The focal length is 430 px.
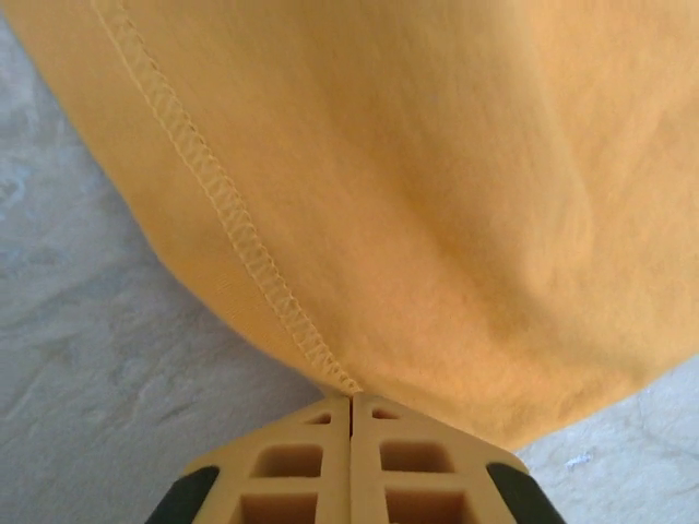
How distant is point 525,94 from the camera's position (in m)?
0.10

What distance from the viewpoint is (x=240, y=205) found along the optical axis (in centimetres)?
9.1

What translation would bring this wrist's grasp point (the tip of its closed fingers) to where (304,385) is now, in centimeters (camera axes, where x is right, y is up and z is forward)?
(-1.1, 0.4, 0.9)

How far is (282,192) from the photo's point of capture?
95 millimetres

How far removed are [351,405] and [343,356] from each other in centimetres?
1.6

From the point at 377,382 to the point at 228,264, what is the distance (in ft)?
0.15

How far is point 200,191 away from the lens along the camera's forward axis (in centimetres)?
8.8

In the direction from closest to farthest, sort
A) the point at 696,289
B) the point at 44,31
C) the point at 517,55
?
the point at 44,31, the point at 517,55, the point at 696,289

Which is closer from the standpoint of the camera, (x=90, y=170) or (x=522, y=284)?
(x=90, y=170)

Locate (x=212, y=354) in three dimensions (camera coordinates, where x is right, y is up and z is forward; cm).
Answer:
(-3.0, -2.1, 9.6)

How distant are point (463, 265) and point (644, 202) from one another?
0.07 meters

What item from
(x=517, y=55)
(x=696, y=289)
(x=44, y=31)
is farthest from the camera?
(x=696, y=289)

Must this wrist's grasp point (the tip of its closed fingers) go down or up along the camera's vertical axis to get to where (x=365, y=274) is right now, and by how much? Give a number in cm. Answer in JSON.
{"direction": "up", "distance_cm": 3.1}

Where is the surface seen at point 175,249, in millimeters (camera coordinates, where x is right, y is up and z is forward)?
(-36, 2, 90)

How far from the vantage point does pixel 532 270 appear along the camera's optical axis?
11.2cm

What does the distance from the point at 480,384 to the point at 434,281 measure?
1.24 inches

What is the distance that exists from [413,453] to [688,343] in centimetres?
11.8

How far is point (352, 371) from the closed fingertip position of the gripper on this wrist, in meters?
0.01

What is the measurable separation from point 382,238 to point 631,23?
100 millimetres

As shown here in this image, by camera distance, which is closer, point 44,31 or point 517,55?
point 44,31

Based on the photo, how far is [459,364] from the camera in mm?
111

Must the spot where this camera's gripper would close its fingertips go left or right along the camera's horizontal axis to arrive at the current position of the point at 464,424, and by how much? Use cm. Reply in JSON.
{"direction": "right", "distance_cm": 3.1}

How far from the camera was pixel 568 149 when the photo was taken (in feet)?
0.39

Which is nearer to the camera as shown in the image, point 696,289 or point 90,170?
point 90,170

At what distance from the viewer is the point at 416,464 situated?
0.07 m

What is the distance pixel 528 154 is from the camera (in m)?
0.10

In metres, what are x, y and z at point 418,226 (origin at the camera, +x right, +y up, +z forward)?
(0.018, 0.008, 0.105)
